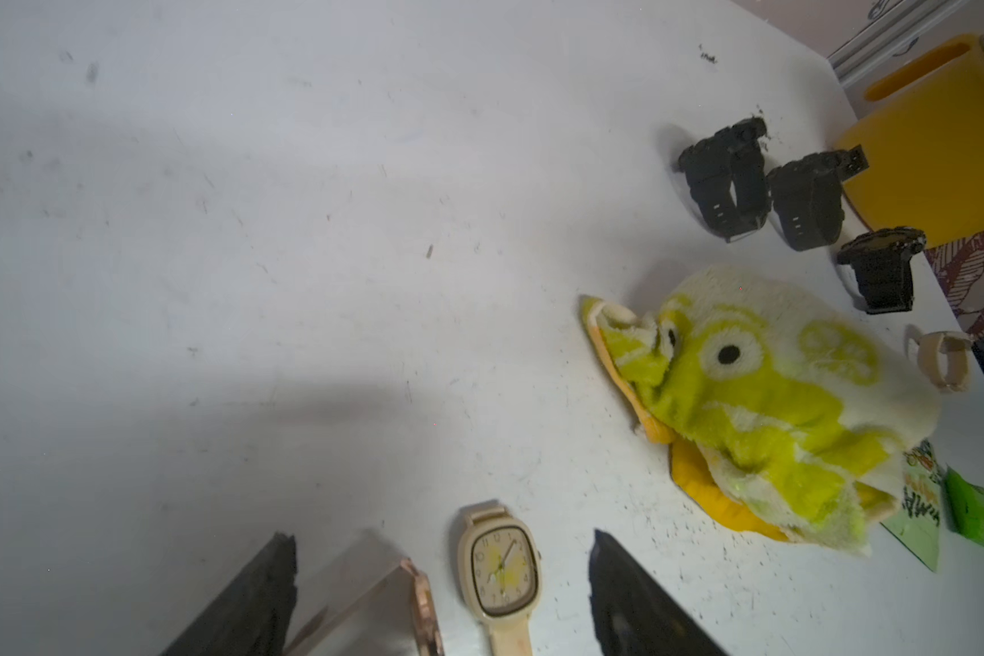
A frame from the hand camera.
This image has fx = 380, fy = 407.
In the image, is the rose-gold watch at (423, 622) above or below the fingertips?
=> In the image, the rose-gold watch at (423, 622) is below the fingertips.
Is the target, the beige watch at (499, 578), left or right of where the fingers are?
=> I'd say right.
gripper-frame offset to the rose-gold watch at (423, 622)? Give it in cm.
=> Go 0.5 cm left, 4.1 cm down and 0.7 cm forward.
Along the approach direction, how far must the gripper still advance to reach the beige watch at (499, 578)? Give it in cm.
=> About 3.2 cm, forward only.
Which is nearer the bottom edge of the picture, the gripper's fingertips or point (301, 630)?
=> Point (301, 630) is nearer the bottom of the picture than the gripper's fingertips.
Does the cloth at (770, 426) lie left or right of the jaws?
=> Should be right.
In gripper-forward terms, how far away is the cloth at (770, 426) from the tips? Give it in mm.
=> That'd be 66 mm.
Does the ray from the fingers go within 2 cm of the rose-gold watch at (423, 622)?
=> No.
